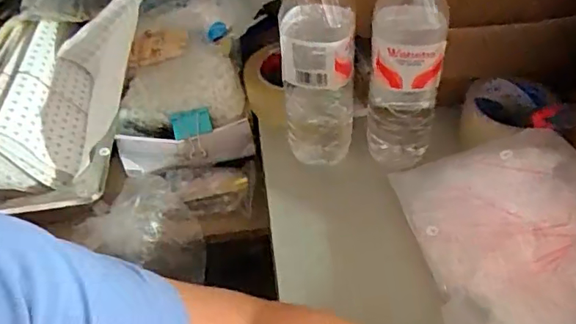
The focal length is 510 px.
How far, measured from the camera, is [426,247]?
0.44m

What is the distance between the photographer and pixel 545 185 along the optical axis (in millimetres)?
416

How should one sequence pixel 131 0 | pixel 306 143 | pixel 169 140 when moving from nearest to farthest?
pixel 306 143
pixel 169 140
pixel 131 0

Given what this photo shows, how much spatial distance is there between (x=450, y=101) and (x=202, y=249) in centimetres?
32.0

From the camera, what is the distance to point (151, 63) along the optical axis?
630 millimetres

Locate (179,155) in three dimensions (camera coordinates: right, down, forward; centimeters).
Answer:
(-12.2, -0.9, 59.7)

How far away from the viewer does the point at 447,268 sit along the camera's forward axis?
0.43m

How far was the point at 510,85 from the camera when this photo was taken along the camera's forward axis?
530 millimetres

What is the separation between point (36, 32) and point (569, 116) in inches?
22.95

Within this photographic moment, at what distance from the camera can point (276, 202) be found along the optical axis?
20.48 inches

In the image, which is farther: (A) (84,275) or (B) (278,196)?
(B) (278,196)

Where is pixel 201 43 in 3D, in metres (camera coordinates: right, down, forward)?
(-0.107, -0.149, 0.637)

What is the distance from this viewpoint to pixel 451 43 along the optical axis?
488mm

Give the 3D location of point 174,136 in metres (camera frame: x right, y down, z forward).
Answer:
(-0.127, -0.030, 0.589)

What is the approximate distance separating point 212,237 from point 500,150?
31.8cm

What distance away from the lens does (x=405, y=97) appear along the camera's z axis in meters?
0.45

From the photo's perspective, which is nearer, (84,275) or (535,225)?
(84,275)

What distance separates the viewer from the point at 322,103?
47.1 cm

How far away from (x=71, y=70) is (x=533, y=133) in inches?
21.51

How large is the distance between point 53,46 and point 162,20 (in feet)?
0.43

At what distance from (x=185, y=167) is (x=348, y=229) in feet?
0.76

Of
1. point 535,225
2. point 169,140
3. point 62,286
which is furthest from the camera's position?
point 169,140

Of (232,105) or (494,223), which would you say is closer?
(494,223)
